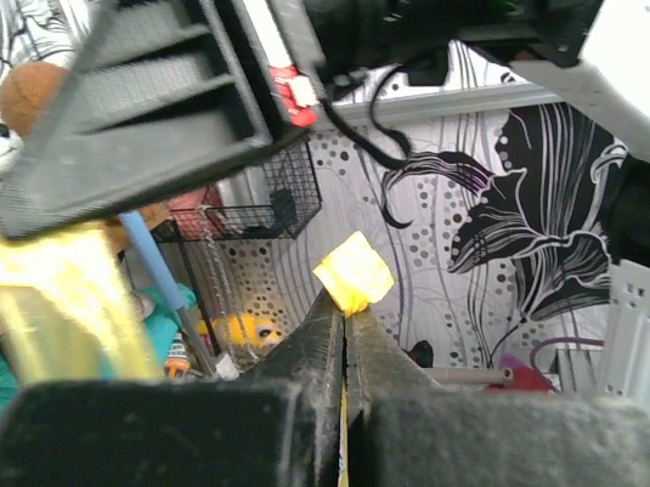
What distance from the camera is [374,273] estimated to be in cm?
12.2

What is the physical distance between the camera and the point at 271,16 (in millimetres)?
157

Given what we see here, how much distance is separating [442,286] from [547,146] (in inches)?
11.47

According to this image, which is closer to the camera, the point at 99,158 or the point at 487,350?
the point at 99,158

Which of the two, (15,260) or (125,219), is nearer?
(15,260)

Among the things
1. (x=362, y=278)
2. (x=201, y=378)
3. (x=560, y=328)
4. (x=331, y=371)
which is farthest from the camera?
(x=560, y=328)

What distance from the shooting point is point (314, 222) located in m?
0.86

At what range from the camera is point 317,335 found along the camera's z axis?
0.10 meters

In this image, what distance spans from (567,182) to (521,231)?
101 mm

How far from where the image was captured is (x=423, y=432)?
3.3cm

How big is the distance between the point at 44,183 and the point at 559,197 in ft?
2.29

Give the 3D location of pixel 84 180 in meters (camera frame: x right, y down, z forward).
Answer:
(-0.069, -0.018, 0.139)

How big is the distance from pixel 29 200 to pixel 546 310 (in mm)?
793

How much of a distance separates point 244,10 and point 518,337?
792mm

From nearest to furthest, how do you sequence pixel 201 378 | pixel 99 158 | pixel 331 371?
pixel 331 371, pixel 99 158, pixel 201 378

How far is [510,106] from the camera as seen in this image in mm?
653

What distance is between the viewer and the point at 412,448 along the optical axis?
0.03 meters

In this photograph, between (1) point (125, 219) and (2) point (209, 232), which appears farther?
(2) point (209, 232)

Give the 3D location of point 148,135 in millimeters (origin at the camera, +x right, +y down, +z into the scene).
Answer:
(-53, -33, 146)

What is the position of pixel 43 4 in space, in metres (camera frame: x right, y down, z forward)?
(-0.443, -0.377, 0.767)

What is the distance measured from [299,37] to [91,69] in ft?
0.21

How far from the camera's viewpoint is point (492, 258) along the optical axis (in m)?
0.77

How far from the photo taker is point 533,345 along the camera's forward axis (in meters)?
0.81
